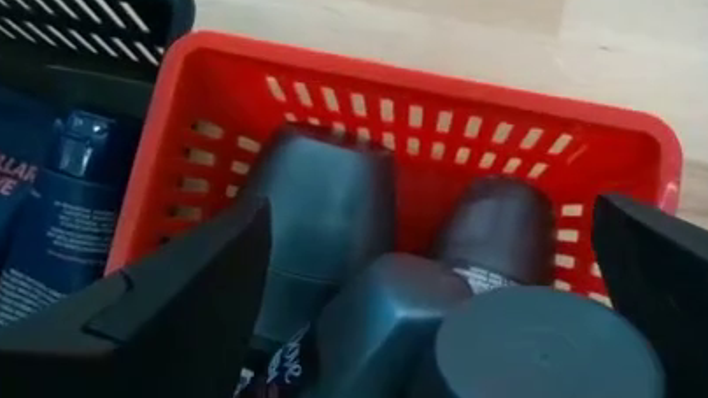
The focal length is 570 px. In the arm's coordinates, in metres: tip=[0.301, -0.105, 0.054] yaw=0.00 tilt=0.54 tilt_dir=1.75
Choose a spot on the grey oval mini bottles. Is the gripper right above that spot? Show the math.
Grey oval mini bottles: at (333, 211)
Going straight down, the gripper lands at: (448, 226)
Offset right in the image ≈ -0.026 m
Offset up in the image ≈ 0.003 m
Image right, in the arm's axes = (cos(yaw), sin(yaw)) = (cos(0.00), sin(0.00)) = (1.000, 0.000)
Image up, in the arm's axes = (-sin(yaw), cos(yaw)) = (0.000, 1.000)
Move = offset right × image right + offset up × image up = -0.026 × (1.000, 0.000) + 0.003 × (0.000, 1.000) = (-0.026, 0.003) m
New position = tip + move = (0.301, -0.105) + (-0.026, 0.003) = (0.275, -0.102) m
Distance to move = √((-0.026)² + 0.003²) = 0.026 m
Lined up (within 0.02 m)? 0.026 ≥ 0.02, so no
